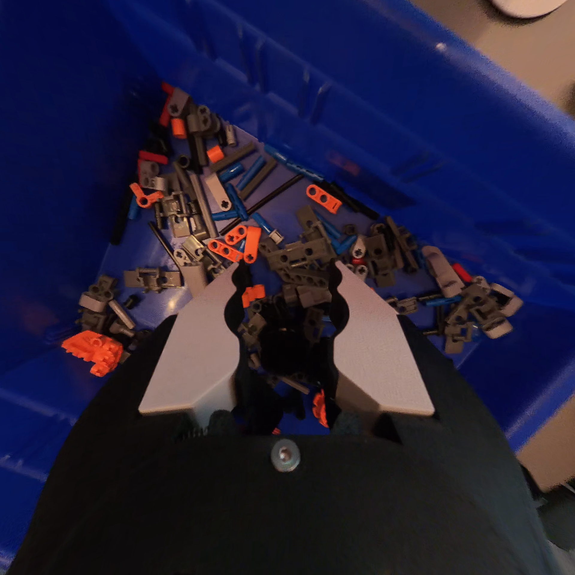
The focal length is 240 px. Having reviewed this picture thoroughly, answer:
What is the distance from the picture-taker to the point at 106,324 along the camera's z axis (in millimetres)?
169

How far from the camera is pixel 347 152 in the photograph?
0.355 feet

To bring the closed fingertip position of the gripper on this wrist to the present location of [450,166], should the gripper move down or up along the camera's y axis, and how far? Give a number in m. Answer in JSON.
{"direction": "up", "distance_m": 0.027}

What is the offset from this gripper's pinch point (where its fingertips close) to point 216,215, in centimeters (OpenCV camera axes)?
(-4.5, -3.0, 0.1)

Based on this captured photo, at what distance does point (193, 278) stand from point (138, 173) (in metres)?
0.07

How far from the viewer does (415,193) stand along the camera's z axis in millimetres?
111

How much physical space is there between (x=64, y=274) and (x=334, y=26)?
0.563 ft

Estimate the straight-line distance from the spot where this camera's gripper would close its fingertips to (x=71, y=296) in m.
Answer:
0.14

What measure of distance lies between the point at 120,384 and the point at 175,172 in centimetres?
12.8

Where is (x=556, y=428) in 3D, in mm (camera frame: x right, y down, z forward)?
(222, 117, 199)

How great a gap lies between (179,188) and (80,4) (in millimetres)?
75

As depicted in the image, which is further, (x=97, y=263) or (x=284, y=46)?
(x=97, y=263)

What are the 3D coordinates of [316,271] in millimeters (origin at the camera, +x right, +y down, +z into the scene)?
(19, -10, 158)

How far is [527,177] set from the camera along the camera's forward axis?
7.2 centimetres

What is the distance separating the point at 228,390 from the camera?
0.07 metres

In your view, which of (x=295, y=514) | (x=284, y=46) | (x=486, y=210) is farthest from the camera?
(x=486, y=210)

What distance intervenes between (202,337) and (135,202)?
4.66 inches

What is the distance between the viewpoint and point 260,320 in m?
0.17

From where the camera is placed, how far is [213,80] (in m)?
0.11

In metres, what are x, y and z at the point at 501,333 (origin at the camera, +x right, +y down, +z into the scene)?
(0.146, 0.031, 0.164)

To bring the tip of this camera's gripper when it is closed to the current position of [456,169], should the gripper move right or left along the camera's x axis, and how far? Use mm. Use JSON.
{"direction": "right", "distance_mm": 59}

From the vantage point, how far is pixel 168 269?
166 millimetres

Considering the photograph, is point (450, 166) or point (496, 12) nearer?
point (450, 166)

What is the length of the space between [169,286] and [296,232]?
3.70 inches

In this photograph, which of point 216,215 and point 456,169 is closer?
point 456,169

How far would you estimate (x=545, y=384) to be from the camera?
0.14 meters

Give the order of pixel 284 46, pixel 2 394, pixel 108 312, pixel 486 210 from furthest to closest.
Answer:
pixel 108 312 → pixel 2 394 → pixel 486 210 → pixel 284 46
